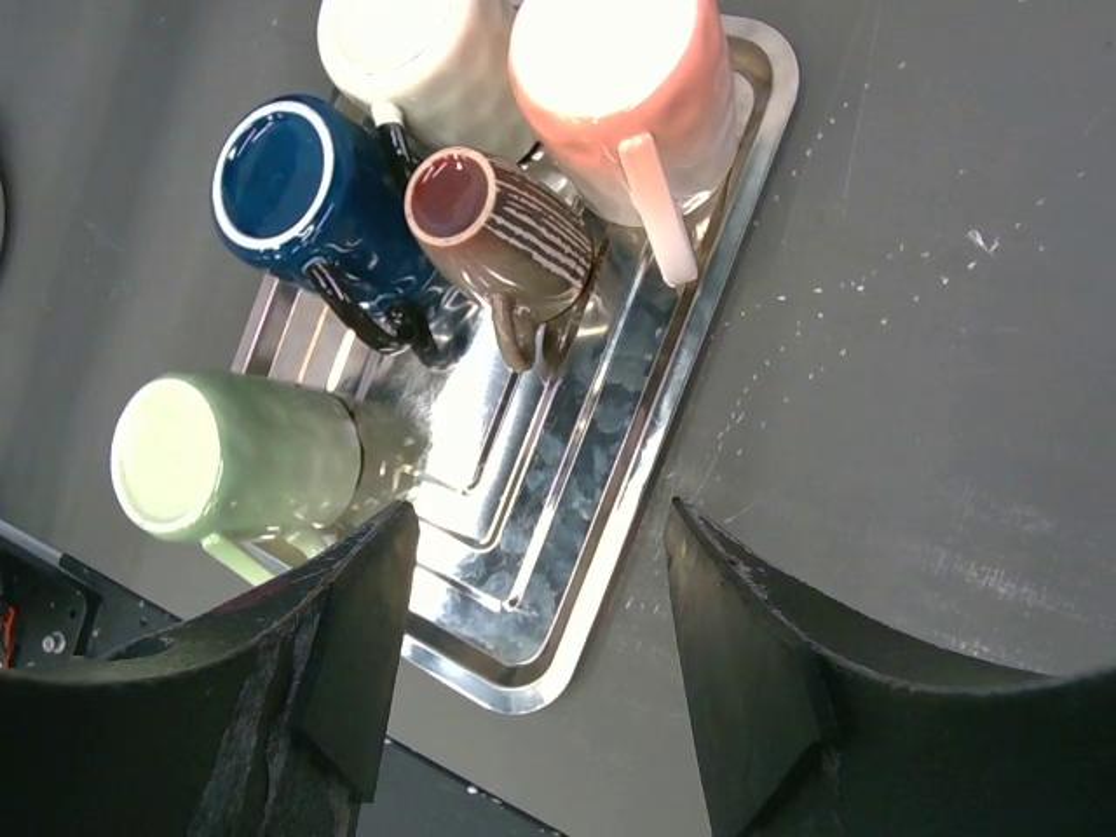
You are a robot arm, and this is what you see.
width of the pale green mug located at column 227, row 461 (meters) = 0.11
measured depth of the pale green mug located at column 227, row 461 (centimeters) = 30
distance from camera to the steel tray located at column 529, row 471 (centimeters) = 34
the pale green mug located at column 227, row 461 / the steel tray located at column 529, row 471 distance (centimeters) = 14
